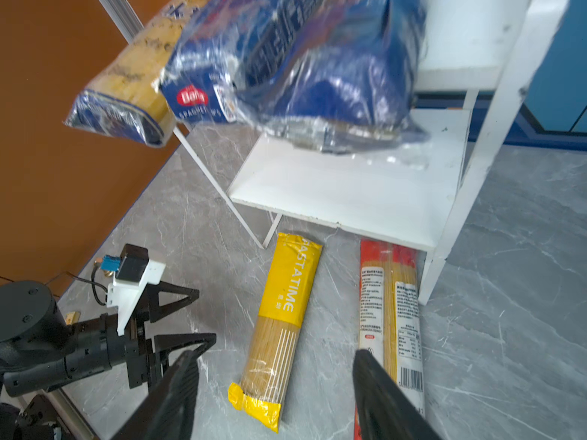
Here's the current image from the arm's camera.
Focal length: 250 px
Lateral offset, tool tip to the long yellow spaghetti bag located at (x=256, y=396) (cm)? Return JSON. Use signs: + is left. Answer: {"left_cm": 3.4}
